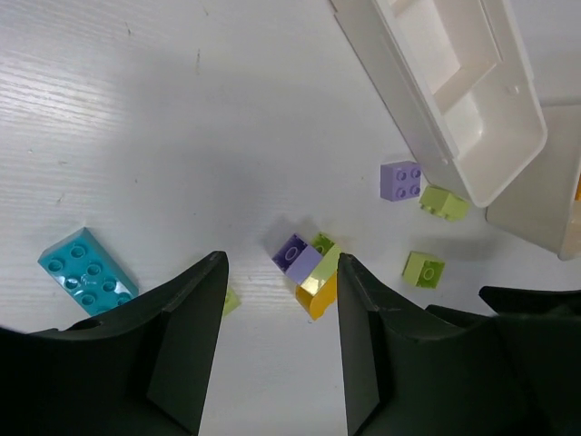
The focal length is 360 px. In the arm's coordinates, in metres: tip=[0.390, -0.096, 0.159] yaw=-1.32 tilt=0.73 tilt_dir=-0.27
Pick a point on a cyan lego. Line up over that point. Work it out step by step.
Cyan lego: at (77, 262)
Going straight down, the gripper lands at: (208, 197)
Offset right in the picture ≈ -0.092 m
Offset up in the picture ≈ -0.033 m
Picture right, in the arm's axes = (cos(yaw), sin(yaw)) = (cos(-1.32), sin(-1.32)) = (0.248, -0.969)
Picture up, in the arm's axes = (-sin(yaw), cos(yaw)) = (0.969, 0.248)
Move = offset right × picture right + offset up × picture up = -0.092 × (0.248, -0.969) + (-0.033) × (0.969, 0.248) = (-0.055, 0.081) m
Goal = tip + move = (0.390, -0.096) + (-0.055, 0.081) = (0.335, -0.015) m
Length of the move = √((-0.055)² + 0.081²) = 0.098 m
Lined up to begin with (within 0.02 m)? 0.098 ≥ 0.02, so no
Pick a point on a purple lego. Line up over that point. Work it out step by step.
Purple lego: at (400, 176)
Going straight down, the gripper lands at: (208, 197)
Offset right in the picture ≈ 0.168 m
Offset up in the picture ≈ 0.011 m
Picture right, in the arm's axes = (cos(yaw), sin(yaw)) = (cos(-1.32), sin(-1.32)) = (0.248, -0.969)
Picture up, in the arm's axes = (-sin(yaw), cos(yaw)) = (0.969, 0.248)
Move = offset right × picture right + offset up × picture up = 0.168 × (0.248, -0.969) + 0.011 × (0.969, 0.248) = (0.052, -0.160) m
Goal = tip + move = (0.390, -0.096) + (0.052, -0.160) = (0.442, -0.256) m
Length of the move = √(0.052² + (-0.160)²) = 0.168 m
Lined up to begin with (within 0.02 m)? 0.168 ≥ 0.02, so no
